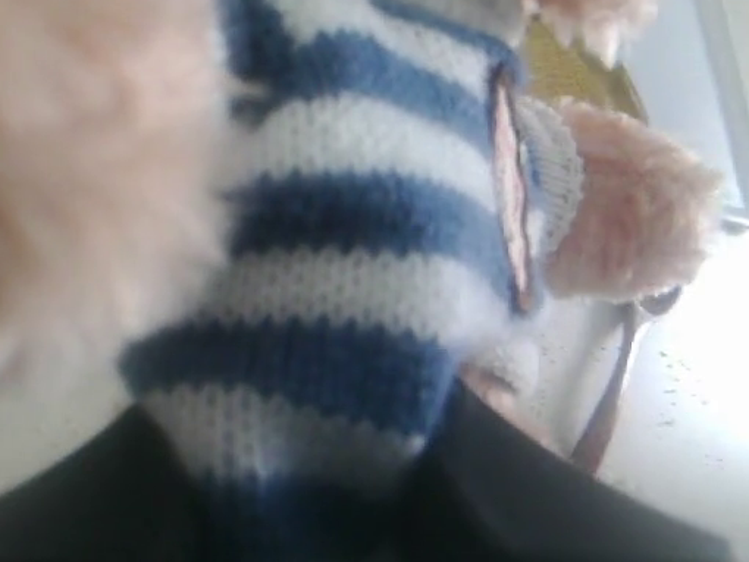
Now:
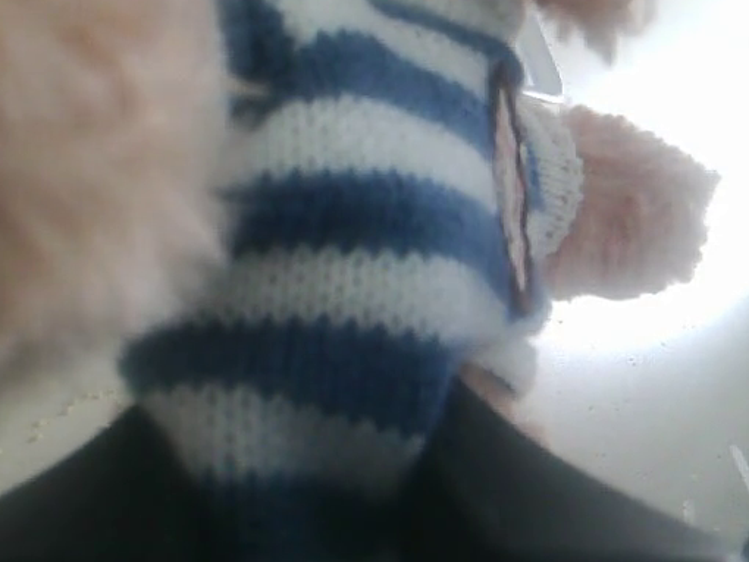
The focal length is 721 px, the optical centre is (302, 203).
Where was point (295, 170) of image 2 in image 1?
moved
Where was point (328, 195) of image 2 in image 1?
moved
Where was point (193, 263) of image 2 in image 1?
moved
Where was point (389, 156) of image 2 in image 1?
moved
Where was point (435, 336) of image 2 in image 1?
moved
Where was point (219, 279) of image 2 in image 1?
moved
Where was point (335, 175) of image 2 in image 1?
moved
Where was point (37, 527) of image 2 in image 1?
on the gripper
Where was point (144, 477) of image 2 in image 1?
on the gripper
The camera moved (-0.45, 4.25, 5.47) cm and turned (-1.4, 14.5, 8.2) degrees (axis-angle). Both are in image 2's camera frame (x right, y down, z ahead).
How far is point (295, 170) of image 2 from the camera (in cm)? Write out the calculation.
In image 1: it moved, so can't triangulate
Depth ~ 8.1 cm
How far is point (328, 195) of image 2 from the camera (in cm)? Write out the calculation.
In image 1: it moved, so can't triangulate
Depth ~ 8.1 cm
